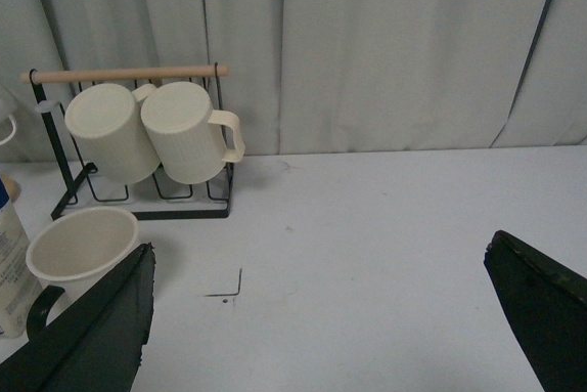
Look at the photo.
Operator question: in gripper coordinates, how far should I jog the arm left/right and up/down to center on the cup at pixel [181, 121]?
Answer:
To center the cup at pixel [181, 121] on the tool axis, the gripper moves 10.2 cm to the left and 11.3 cm down.
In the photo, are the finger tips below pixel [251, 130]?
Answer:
Yes.
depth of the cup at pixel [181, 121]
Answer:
From where the picture was taken, the cup at pixel [181, 121] is about 42.4 cm away.
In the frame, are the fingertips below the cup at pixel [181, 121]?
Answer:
Yes.
